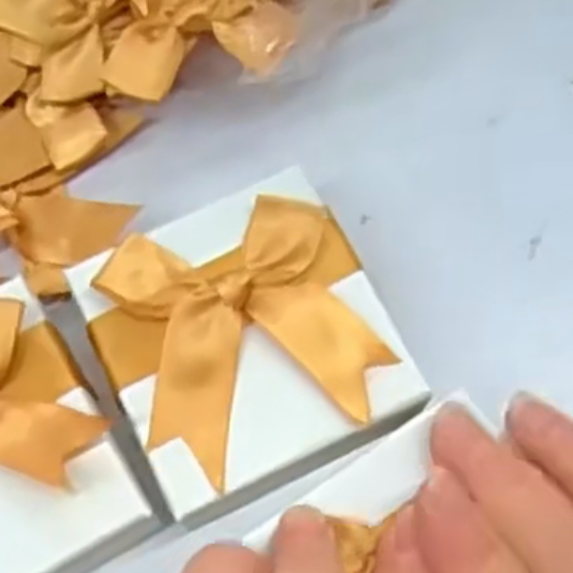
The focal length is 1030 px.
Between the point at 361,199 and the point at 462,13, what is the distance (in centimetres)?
6.7

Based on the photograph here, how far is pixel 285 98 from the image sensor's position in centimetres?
30.2

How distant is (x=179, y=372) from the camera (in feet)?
0.823

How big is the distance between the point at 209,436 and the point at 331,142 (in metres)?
0.098

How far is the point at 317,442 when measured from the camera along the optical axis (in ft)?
0.816

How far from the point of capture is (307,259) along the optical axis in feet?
0.852

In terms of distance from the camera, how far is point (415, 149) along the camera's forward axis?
0.981ft

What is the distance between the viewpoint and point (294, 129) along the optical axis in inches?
11.83

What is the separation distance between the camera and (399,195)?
296 mm

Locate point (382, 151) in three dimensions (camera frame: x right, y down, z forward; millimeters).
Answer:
(28, -39, 299)

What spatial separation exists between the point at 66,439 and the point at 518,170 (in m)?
0.149

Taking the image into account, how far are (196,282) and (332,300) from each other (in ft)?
0.112

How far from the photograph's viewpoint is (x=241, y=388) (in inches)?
9.91

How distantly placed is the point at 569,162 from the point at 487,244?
3.5 centimetres

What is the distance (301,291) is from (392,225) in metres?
0.048

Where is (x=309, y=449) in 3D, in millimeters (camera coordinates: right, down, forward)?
(5, 39, 249)

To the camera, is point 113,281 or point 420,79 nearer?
point 113,281

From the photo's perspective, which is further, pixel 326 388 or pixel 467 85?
pixel 467 85

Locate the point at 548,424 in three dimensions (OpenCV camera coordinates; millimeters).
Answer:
(62, 32, 251)

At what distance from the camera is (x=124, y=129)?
298 mm

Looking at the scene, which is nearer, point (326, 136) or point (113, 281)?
point (113, 281)
